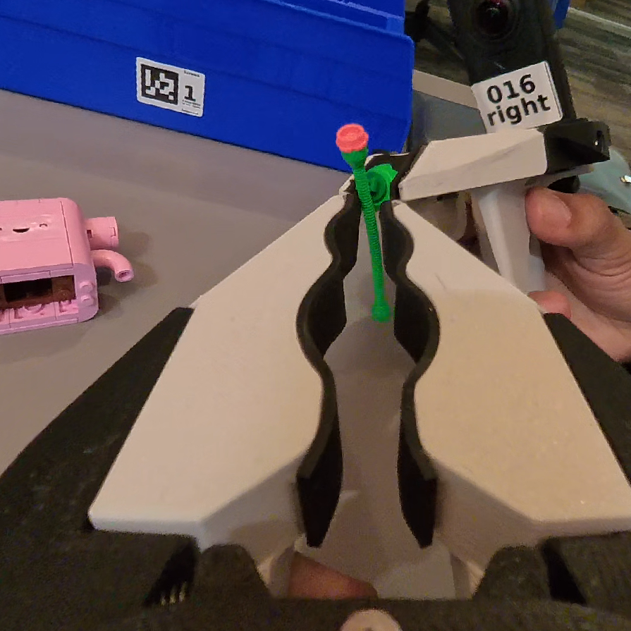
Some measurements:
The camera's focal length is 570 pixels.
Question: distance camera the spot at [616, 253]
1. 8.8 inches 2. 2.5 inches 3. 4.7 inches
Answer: 1

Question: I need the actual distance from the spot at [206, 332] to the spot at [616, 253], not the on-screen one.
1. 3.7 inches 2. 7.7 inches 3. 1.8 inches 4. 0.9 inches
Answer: 2

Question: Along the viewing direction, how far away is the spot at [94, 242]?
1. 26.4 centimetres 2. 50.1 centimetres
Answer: 1

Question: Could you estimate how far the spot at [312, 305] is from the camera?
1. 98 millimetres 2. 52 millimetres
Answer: 1

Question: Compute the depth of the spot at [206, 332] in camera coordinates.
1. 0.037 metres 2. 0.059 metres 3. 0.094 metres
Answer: 3

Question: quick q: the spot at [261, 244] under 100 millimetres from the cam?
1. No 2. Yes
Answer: 1

